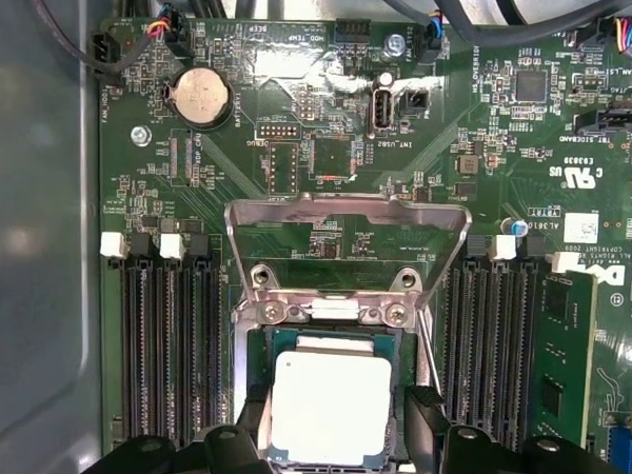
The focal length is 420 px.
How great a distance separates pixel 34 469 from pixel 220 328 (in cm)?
7.2

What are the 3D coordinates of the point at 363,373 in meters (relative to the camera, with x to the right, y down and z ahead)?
(0.018, 0.050, 0.153)

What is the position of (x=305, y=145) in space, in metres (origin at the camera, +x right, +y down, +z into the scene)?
(-0.004, -0.035, 0.160)

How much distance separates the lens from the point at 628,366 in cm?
16.5

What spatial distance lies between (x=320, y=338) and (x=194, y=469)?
72mm

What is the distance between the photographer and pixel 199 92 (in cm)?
15.3

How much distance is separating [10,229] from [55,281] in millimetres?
27

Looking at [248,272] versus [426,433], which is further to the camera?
[248,272]

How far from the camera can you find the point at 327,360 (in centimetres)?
15.2

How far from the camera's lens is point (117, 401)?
0.537 feet

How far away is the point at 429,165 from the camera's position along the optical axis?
0.160m

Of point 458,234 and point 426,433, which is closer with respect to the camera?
point 426,433

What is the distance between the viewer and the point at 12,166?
11.8 cm

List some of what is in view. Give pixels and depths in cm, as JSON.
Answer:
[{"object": "cpu", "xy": [329, 409], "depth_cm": 15.4}, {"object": "green stick", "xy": [564, 351], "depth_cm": 14.1}, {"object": "open socket", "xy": [327, 321], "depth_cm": 15.8}, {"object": "green motherboard", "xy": [296, 152], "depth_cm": 16.0}]

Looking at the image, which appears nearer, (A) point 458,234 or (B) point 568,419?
(B) point 568,419

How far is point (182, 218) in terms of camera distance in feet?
0.528

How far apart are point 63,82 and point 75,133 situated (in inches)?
0.67

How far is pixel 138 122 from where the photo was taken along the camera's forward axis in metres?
0.159
